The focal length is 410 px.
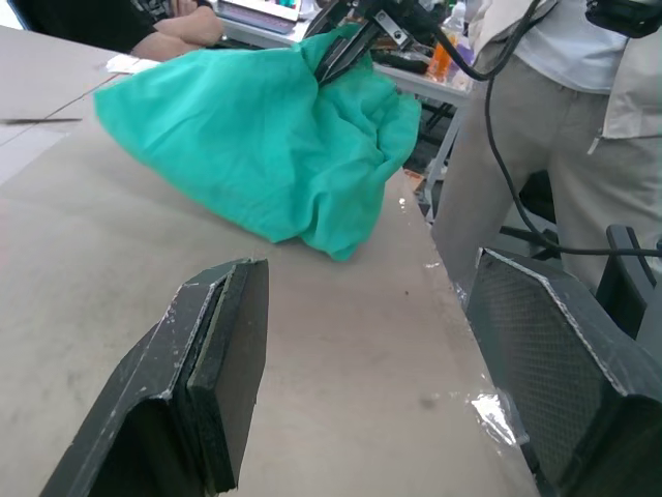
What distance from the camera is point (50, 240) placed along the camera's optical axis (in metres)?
0.263

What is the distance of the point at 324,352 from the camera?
0.785ft

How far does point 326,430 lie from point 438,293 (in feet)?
0.494

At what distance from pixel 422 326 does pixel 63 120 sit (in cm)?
40.0

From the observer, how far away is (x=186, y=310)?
7.0cm

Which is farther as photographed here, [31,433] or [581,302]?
[31,433]

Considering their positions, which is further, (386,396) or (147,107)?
(147,107)

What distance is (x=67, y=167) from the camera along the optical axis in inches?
13.39

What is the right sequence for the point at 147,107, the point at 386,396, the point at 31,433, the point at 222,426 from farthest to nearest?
the point at 147,107, the point at 386,396, the point at 31,433, the point at 222,426

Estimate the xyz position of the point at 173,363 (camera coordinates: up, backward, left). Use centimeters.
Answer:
(-1.7, -6.0, 2.3)

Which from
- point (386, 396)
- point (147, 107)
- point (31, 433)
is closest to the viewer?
point (31, 433)

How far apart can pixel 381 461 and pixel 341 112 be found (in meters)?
0.250

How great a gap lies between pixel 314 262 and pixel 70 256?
0.161 metres

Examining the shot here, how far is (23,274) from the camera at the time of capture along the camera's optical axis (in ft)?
0.772

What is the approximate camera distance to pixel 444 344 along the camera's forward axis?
0.268 metres

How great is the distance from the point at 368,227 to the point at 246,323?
0.247 meters

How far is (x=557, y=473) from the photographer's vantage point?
0.068 meters

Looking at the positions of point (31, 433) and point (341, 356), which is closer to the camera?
point (31, 433)

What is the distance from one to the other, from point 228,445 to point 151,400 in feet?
0.048

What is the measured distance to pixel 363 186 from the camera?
0.301 m

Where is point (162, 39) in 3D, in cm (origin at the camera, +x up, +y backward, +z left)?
(49.7, -97.3, 40.6)

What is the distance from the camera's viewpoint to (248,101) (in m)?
0.290

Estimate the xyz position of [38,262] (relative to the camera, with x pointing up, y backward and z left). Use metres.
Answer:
(-0.010, -0.246, 0.178)
